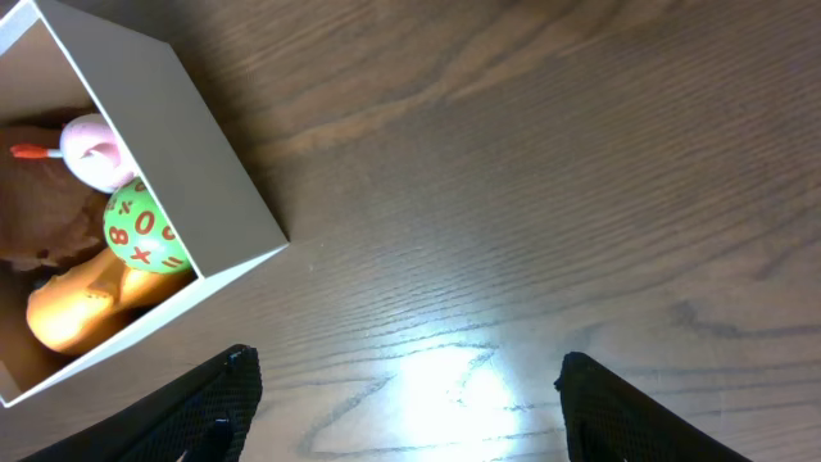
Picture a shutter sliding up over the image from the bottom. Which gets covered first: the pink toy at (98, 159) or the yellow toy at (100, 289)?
the yellow toy
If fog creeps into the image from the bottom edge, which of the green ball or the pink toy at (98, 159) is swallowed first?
the green ball
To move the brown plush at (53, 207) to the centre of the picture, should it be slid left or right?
right
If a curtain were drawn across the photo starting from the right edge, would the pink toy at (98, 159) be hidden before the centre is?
no
